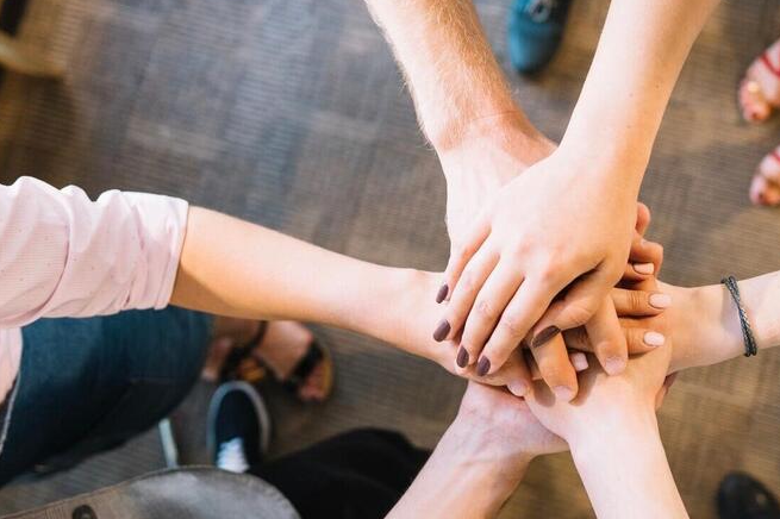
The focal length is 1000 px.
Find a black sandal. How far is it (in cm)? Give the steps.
Location: (264, 374)
Edge pixels: (224, 358), (332, 376)
Span in the image = sqrt((332 - 224)^2 + (376 - 358)^2) = 109 px
Real span: about 18.4 cm
Depth = focal length * real span / span in the image = 1000 * 18.4 / 109 = 168.8 cm
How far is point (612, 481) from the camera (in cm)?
103.8
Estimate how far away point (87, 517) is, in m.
1.048
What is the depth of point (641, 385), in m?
1.099
